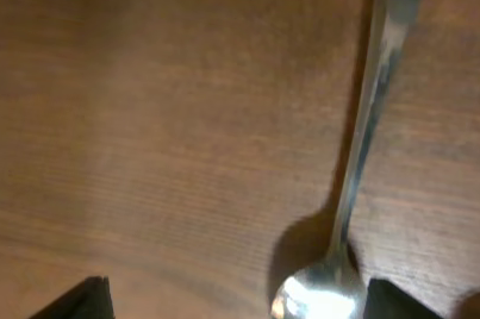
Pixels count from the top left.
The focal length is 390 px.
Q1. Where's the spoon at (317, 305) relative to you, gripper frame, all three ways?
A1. 3.8 cm right; 6.4 cm down; 6.0 cm forward

